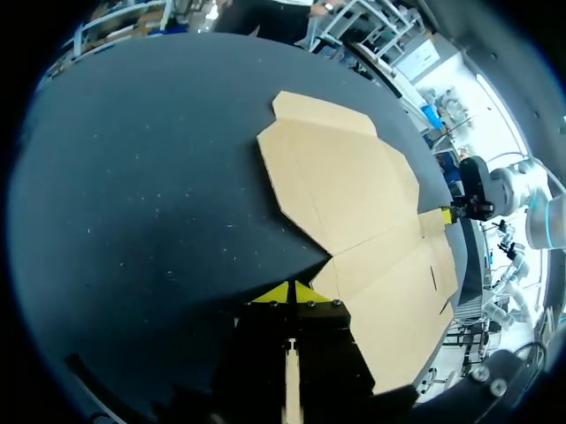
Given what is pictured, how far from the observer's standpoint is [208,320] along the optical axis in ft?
0.29

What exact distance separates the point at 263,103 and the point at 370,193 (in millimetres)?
153

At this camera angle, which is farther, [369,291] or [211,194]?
[369,291]

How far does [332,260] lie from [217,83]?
0.21 metres

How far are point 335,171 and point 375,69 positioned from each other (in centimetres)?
131.8

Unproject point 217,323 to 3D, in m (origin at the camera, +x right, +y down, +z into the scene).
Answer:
(-0.043, 0.062, 0.091)

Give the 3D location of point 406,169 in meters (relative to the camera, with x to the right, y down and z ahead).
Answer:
(0.193, -0.083, 0.262)

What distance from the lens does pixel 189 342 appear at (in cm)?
7.8

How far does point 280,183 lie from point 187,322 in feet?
0.36

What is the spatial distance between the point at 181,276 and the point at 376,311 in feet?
0.54

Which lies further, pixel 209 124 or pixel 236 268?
pixel 209 124

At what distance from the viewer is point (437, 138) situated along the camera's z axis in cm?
268.9

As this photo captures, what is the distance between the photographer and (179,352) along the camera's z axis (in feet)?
0.24

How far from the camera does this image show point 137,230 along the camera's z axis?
0.277ft

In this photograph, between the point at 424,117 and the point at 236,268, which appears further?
the point at 424,117

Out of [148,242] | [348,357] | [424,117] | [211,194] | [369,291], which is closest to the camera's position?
[348,357]

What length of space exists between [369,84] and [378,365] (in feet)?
2.12

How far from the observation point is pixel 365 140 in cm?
23.8

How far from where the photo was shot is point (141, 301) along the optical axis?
73 millimetres

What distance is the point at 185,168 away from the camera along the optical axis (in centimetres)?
11.1

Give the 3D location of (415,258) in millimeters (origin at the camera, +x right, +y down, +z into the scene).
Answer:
(167, 54, 207)

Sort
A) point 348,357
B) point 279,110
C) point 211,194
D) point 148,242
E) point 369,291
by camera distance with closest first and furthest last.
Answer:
point 348,357
point 148,242
point 211,194
point 369,291
point 279,110

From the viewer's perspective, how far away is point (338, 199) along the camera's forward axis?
165 millimetres
